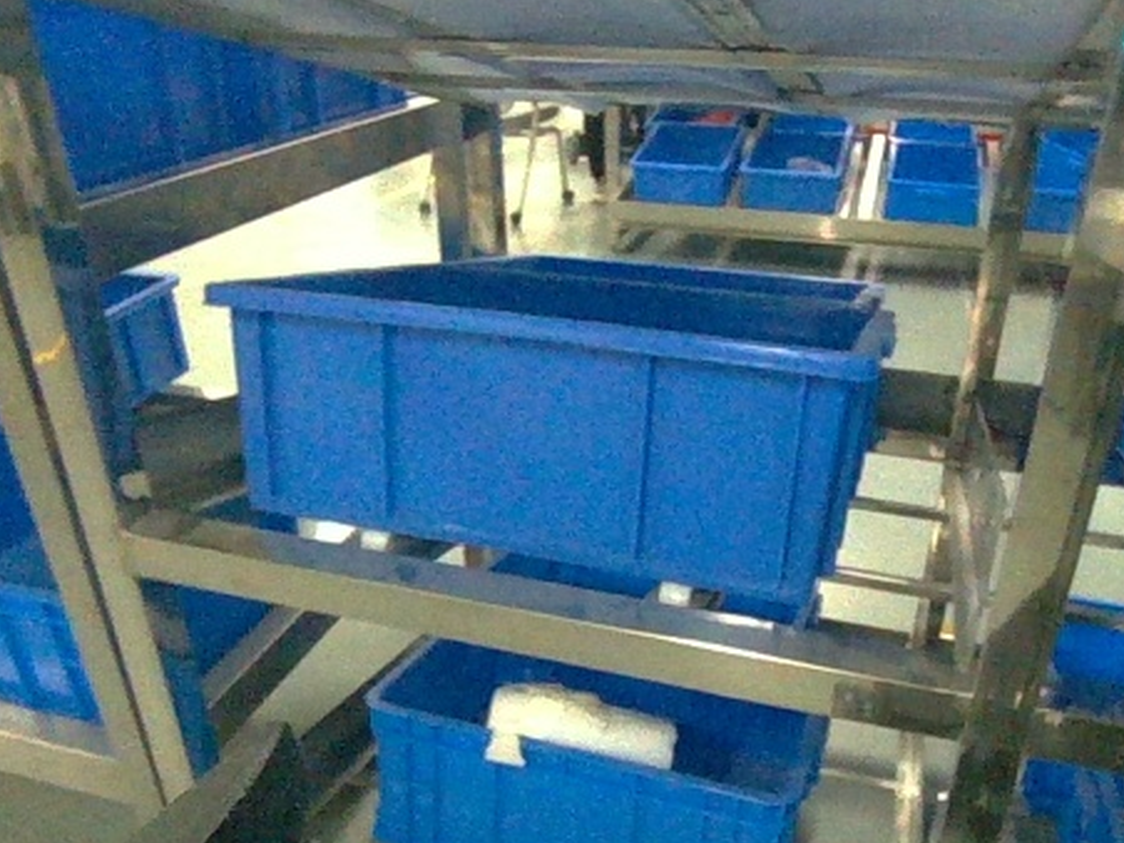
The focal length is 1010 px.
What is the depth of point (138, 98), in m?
0.86
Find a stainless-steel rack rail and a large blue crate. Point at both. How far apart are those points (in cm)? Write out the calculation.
Stainless-steel rack rail: pixel (782, 11), depth ≈ 56.3 cm
Large blue crate: pixel (632, 428), depth ≈ 65.6 cm
Offset across the image ≈ 24.1 cm
Depth offset = 65.6 − 56.3 = 9.3 cm
Total distance = √(offset across the image² + depth offset²) = √(24.1² + 9.3²) = 25.8 cm
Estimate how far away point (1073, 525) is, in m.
0.54
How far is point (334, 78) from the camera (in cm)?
112.2
